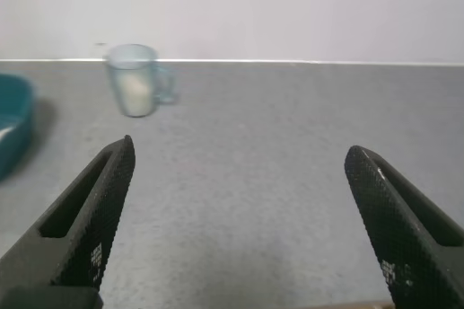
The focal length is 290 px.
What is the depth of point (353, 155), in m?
0.12
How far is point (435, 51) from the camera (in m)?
0.74
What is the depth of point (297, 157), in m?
0.52
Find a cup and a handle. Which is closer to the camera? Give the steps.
Cup: at (142, 81), depth ≈ 49.2 cm
Handle: at (166, 97), depth ≈ 60.4 cm
Depths: 49.2 < 60.4
Closer: cup
